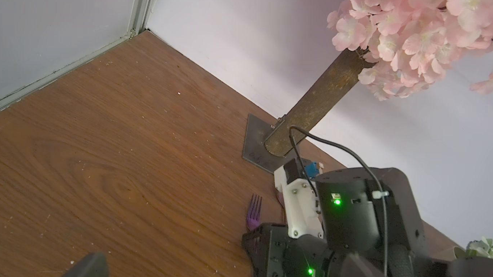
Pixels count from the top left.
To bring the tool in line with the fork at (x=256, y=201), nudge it right.
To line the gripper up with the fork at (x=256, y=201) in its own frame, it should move 6.3 cm to the right and 23.8 cm down.
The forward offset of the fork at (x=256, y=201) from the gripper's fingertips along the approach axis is 27.8 cm.
